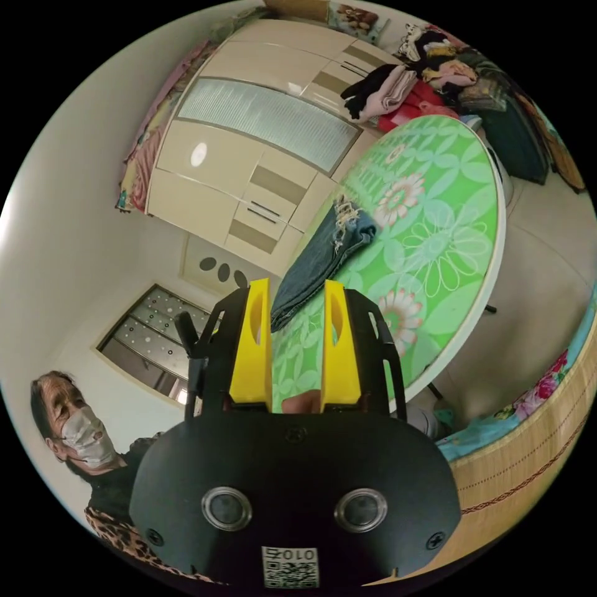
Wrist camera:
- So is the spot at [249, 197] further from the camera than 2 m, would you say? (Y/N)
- N
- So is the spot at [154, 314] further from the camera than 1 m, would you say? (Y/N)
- Y
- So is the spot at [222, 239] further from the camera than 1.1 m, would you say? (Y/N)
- Y
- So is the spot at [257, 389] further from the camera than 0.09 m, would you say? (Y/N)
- N
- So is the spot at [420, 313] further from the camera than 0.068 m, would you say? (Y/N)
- Y
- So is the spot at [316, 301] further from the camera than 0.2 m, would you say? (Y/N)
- Y
